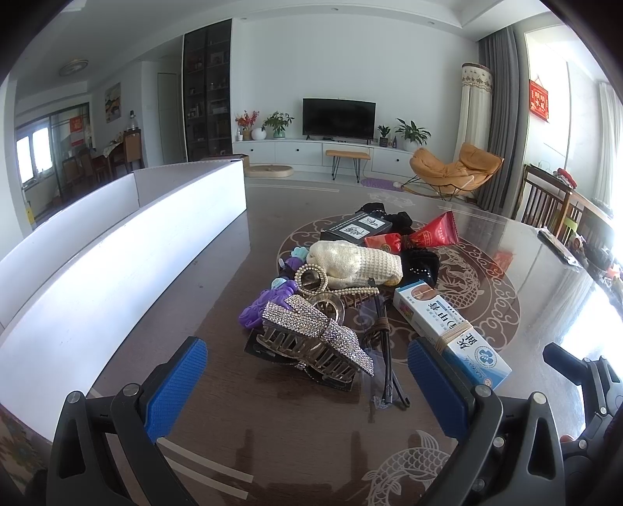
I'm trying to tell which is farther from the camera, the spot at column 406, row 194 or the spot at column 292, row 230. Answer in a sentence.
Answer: The spot at column 406, row 194 is more distant.
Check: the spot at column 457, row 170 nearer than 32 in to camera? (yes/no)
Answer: No.
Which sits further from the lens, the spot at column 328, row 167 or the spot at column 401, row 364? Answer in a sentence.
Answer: The farther one is the spot at column 328, row 167.
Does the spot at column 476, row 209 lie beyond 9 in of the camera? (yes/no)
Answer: Yes.
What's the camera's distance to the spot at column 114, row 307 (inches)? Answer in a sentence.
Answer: It's roughly 7.0 in from the lens.
